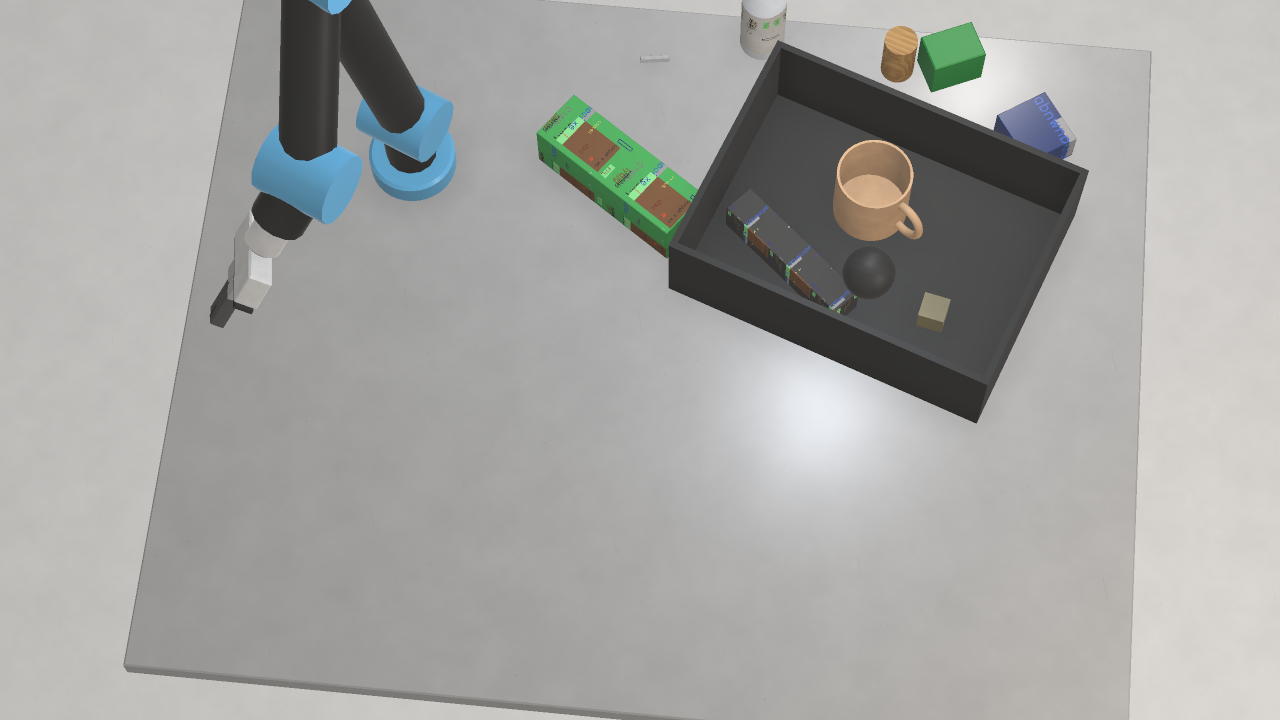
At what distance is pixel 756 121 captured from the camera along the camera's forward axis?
10.796 ft

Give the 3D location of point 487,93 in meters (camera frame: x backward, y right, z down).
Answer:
(-3.356, -0.188, -0.329)

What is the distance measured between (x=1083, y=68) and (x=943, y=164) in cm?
22.3

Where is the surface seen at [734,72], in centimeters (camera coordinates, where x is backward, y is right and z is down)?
(-336.4, 11.7, -35.5)

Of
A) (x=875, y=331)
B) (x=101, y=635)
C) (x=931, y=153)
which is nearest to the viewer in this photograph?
(x=875, y=331)

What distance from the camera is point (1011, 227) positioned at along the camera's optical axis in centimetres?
327.5

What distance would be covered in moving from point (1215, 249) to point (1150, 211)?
0.11 meters

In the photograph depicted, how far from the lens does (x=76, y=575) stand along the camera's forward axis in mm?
3810

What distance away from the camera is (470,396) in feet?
10.50

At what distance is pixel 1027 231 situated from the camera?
3.27 metres

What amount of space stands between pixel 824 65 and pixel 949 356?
37.6 cm

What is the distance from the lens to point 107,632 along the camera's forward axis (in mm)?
3778

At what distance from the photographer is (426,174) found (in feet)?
10.74

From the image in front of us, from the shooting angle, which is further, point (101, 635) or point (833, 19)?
point (833, 19)

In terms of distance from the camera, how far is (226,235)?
328.5 cm

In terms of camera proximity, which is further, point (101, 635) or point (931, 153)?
point (101, 635)

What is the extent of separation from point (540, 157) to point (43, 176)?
1.07 meters
